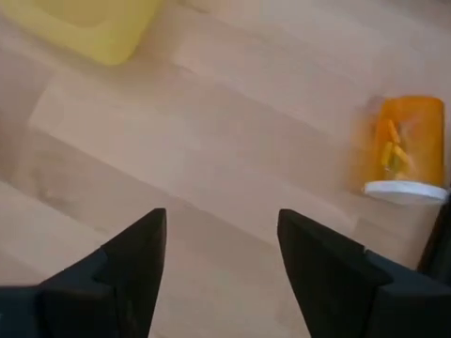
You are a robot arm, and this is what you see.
Moving straight along its axis, the tool tip reaches the level of the white cap at x=404, y=192 after 8.4 cm.
Measured at the fingertips, my distance to the translucent orange bottle at x=407, y=175 is 15.7 cm.
With the gripper as reference, the white cap at x=404, y=192 sits to the right.
